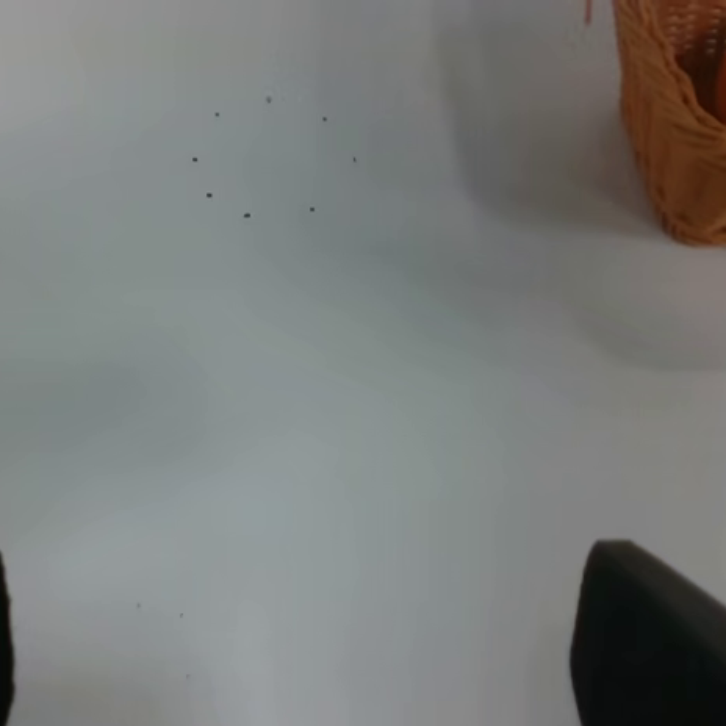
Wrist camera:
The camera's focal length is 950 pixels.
How far off is the basket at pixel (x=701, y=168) from whoever took this picture (centimetres)? 41.9cm.
The basket, relative to the gripper: left side or right side? Right.
